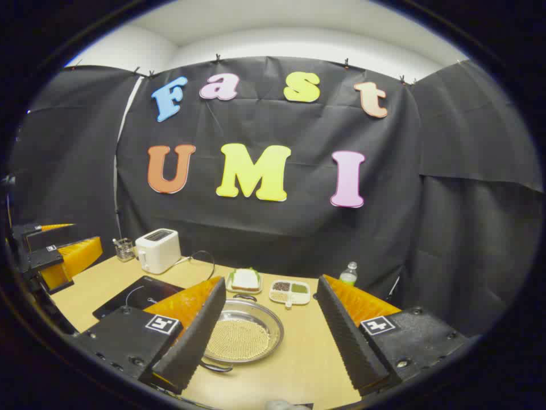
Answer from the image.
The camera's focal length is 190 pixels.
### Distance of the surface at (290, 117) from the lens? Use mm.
870 mm

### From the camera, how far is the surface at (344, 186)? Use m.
0.85 m

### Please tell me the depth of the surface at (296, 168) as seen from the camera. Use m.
0.89 m

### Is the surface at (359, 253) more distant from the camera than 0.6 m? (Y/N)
Y

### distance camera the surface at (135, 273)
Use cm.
57 cm

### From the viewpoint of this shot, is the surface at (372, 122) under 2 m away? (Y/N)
Y

